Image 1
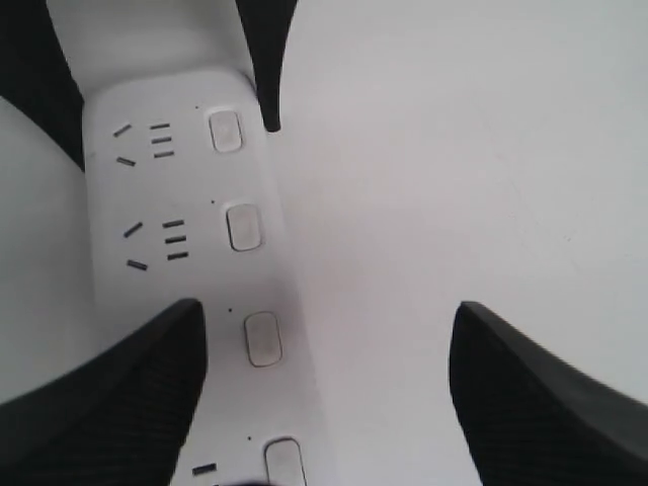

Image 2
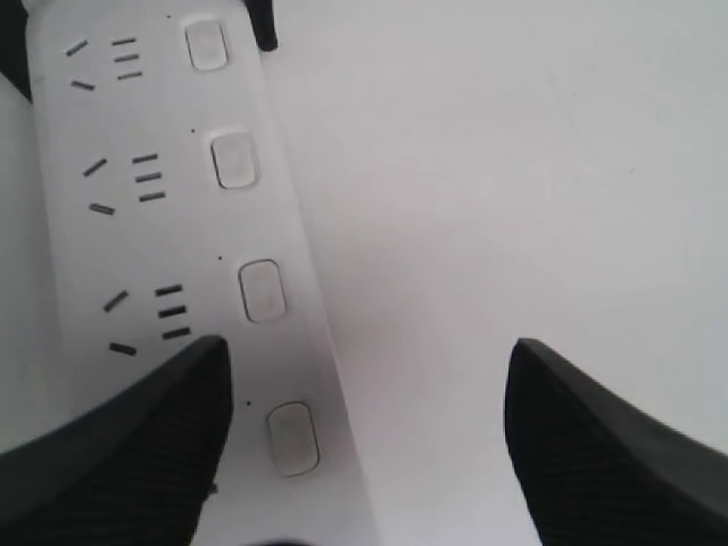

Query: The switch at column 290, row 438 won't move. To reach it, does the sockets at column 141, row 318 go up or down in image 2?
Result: down
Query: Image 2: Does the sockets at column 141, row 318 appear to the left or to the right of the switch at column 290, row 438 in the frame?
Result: left
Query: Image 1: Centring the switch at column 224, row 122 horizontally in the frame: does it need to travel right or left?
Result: right
